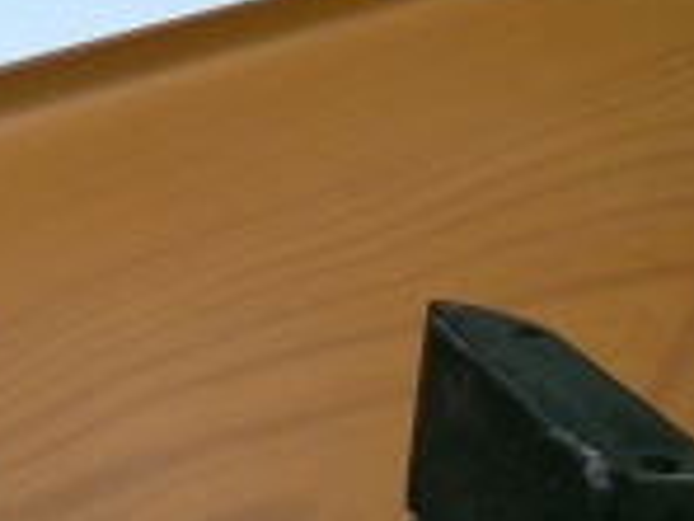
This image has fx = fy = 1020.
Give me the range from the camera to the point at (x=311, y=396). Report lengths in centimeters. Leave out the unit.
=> 20.9
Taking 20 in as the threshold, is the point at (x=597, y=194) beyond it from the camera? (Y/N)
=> N
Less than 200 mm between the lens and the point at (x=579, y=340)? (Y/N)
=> N
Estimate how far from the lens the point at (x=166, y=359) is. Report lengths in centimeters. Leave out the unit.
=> 20.7
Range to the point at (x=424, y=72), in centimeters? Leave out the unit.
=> 31.7
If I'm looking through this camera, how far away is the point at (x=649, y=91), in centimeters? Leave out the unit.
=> 33.7
